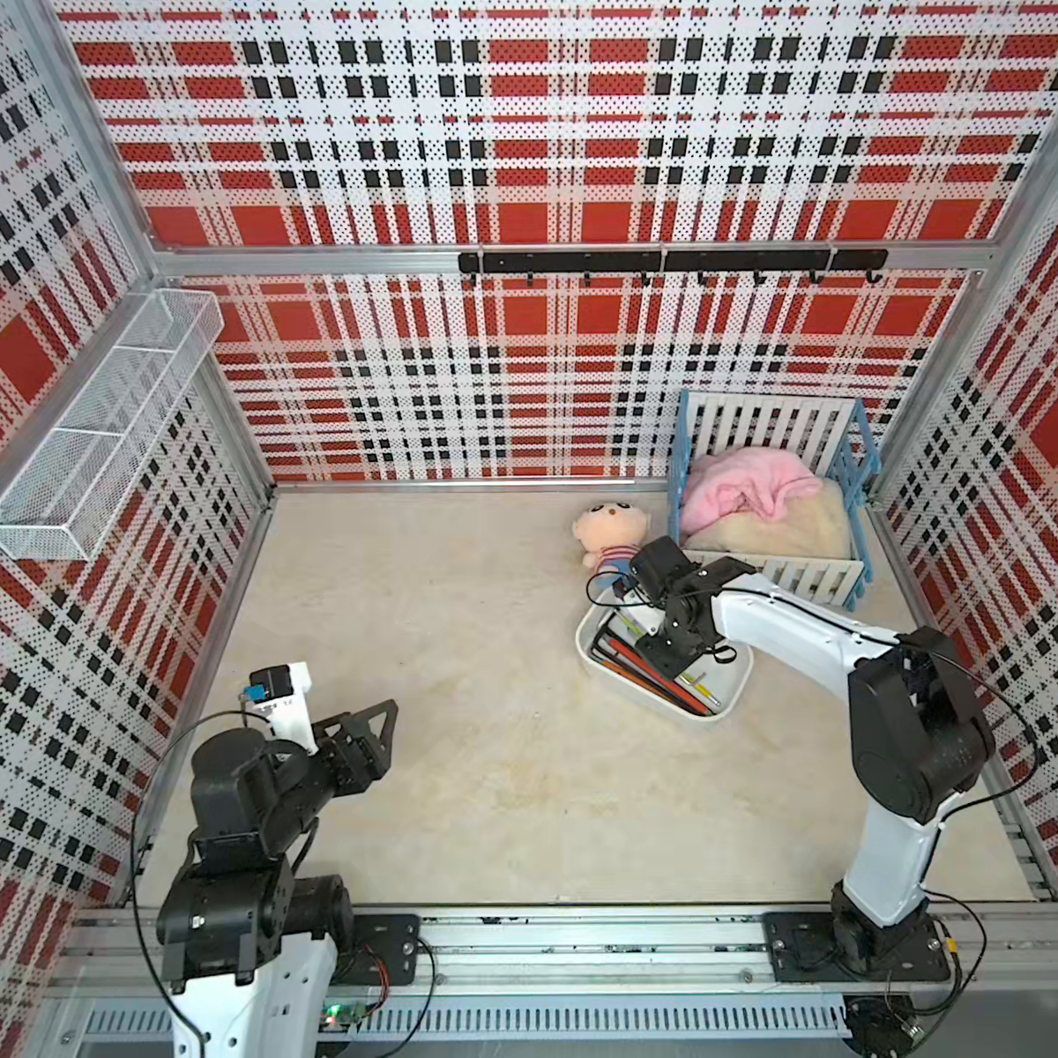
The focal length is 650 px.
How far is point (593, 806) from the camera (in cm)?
86.3
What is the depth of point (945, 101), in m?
0.785
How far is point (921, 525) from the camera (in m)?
1.139
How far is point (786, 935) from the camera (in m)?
0.752
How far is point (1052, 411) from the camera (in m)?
0.853
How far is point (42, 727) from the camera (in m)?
0.731
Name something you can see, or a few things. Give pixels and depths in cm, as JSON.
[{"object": "cream fluffy blanket", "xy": [721, 487], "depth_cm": 102.1}, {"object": "plush doll pink head", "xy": [614, 525], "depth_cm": 106.7}, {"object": "white wire mesh shelf", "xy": [60, 506], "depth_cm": 69.5}, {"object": "aluminium base rail", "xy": [425, 985], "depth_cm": 72.3}, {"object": "pink fleece blanket", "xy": [722, 480], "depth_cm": 100.9}]
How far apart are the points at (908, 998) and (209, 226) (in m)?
1.295
